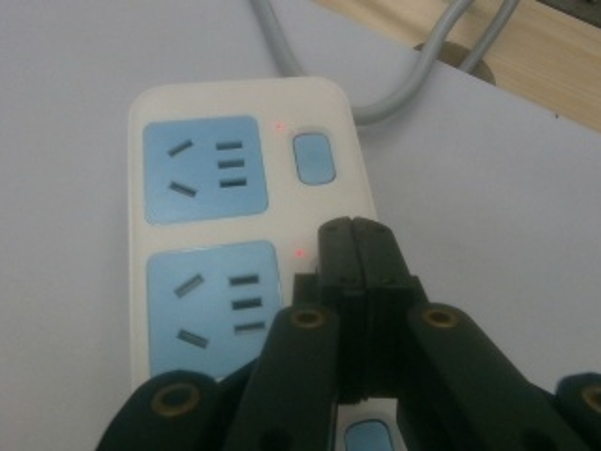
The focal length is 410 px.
Q1. Which is the more distant of pixel column 384, row 94 and pixel column 337, row 132?
A1. Pixel column 384, row 94 is further.

Q2. Farther one, pixel column 352, row 96 or pixel column 145, row 108?
A2. Pixel column 352, row 96 sits farther back.

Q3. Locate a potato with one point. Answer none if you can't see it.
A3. none

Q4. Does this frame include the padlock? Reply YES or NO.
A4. NO

Q5. Locate the white power strip with one point. Answer none if you can't see it.
A5. column 200, row 226

